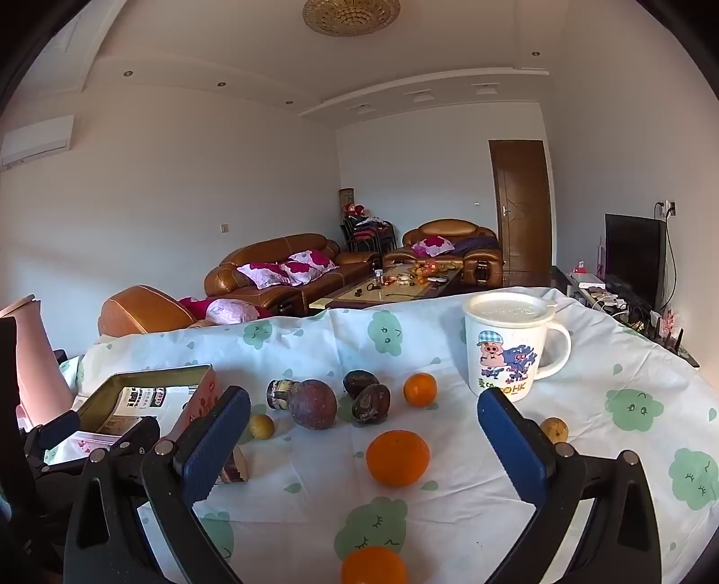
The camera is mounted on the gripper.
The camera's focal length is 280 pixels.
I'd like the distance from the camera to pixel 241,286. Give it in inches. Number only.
95.9

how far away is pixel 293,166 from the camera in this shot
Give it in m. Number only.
3.533

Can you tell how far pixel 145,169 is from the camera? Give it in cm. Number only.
173.8

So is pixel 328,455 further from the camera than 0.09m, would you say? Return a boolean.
true

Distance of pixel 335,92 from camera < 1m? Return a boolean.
false

